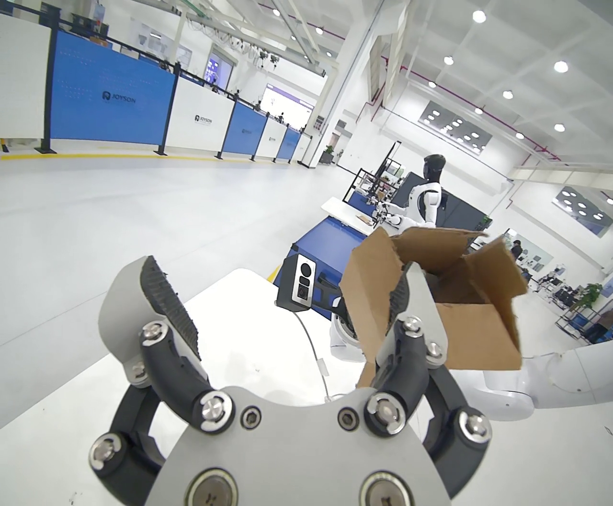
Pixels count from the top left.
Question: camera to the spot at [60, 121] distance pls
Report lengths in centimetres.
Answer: It's 204.5 cm away.

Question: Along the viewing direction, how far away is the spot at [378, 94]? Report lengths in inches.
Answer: The depth is 248.8 in.

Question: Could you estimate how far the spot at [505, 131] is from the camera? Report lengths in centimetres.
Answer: I'd estimate 576.1 cm.

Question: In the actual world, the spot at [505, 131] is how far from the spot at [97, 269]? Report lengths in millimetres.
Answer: The distance is about 8839 mm.

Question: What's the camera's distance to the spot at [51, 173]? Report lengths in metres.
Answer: 1.795 m or so.

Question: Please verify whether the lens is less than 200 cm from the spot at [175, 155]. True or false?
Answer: false

